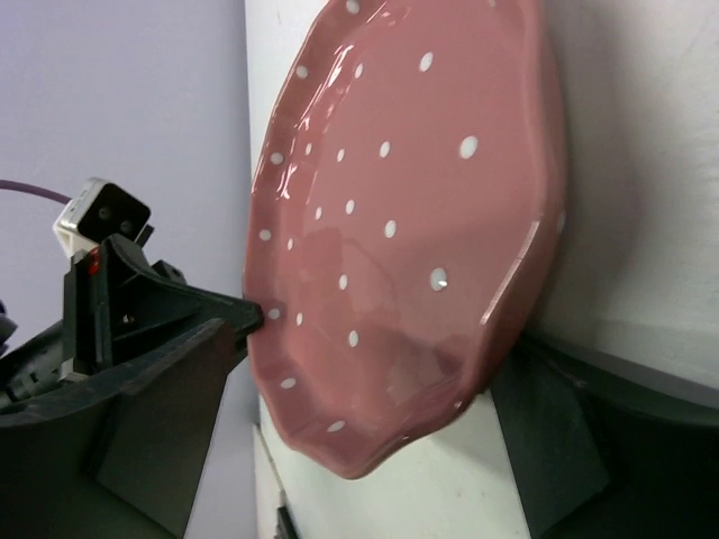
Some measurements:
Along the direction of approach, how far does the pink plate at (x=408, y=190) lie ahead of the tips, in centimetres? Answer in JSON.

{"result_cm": 4.5}

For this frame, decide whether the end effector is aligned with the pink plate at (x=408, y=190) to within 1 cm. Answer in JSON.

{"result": false}

